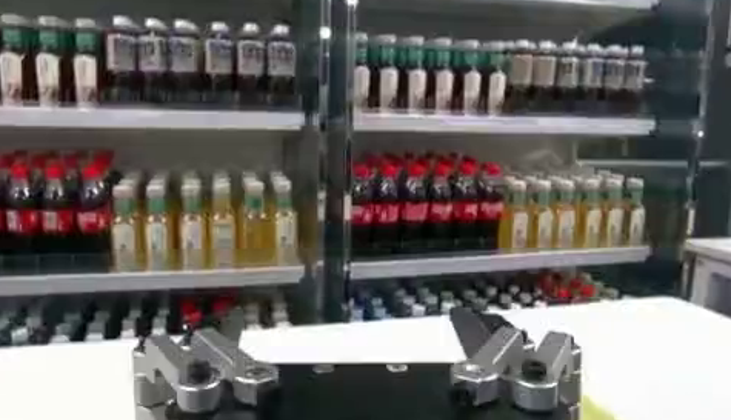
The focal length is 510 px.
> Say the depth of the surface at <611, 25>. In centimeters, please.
162.3 cm
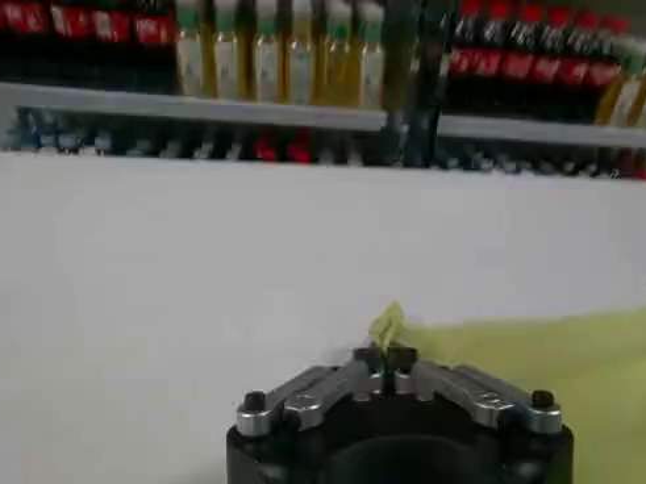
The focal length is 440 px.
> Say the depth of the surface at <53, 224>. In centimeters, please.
32.5 cm
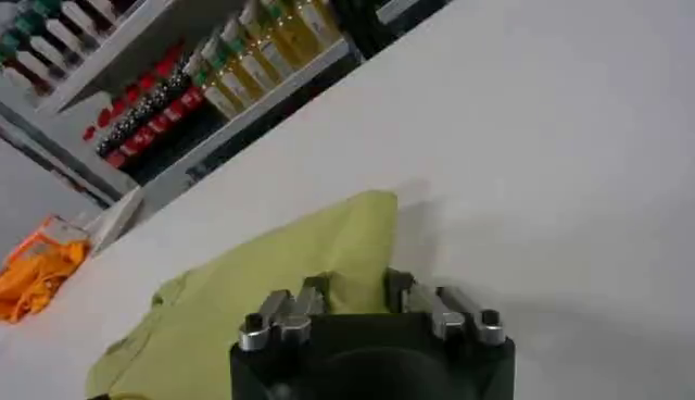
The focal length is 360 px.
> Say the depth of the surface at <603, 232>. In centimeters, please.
17.4 cm
